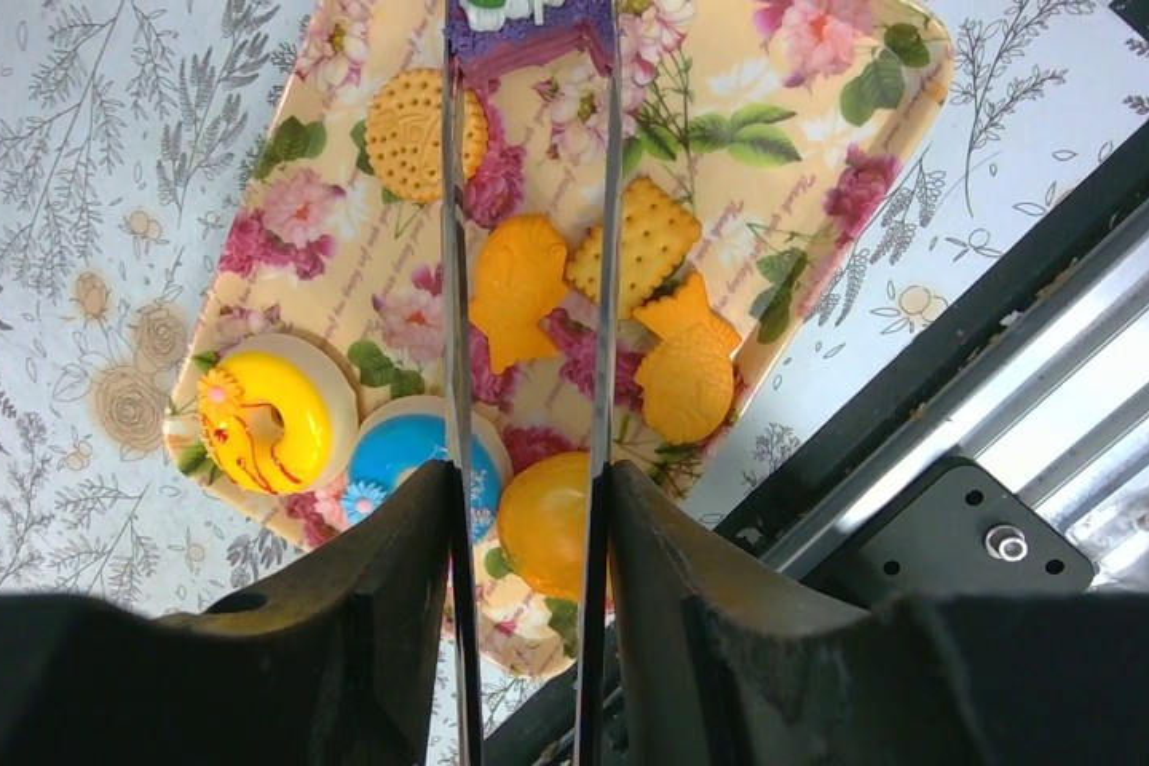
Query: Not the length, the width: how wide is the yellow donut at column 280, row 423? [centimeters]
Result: About 6.3 centimeters across.
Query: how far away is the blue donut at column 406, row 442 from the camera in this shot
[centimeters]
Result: 26.7 centimeters from the camera.
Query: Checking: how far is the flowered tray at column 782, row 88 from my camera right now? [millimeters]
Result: Somewhere near 244 millimeters.
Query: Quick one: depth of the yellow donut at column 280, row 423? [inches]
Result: 11.1 inches, roughly.
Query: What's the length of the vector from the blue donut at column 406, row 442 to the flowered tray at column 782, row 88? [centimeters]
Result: Roughly 18.9 centimeters in a straight line.
